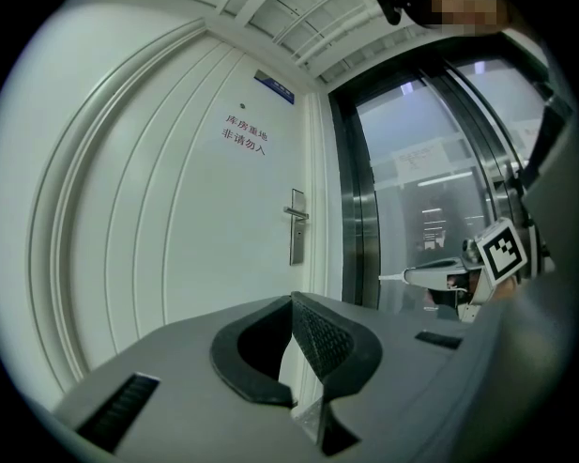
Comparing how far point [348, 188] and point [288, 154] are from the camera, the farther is point [348, 188].
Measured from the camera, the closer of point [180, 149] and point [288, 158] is point [180, 149].
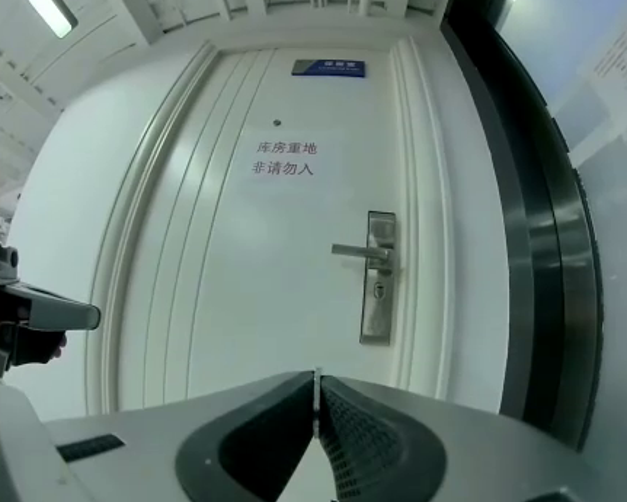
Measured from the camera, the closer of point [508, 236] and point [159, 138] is point [508, 236].
